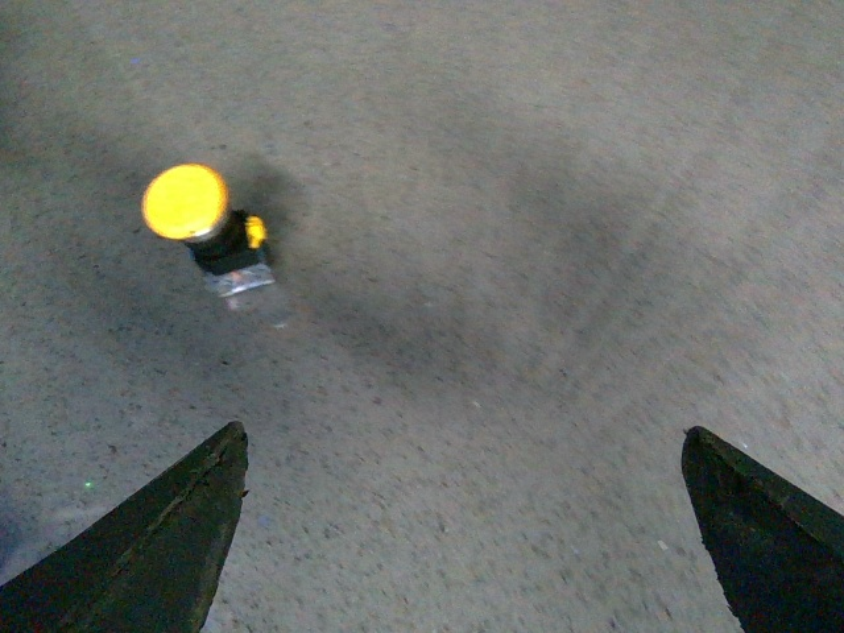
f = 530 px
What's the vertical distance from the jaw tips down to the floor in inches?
6.4 inches
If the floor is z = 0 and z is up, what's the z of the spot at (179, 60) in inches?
0.0 inches
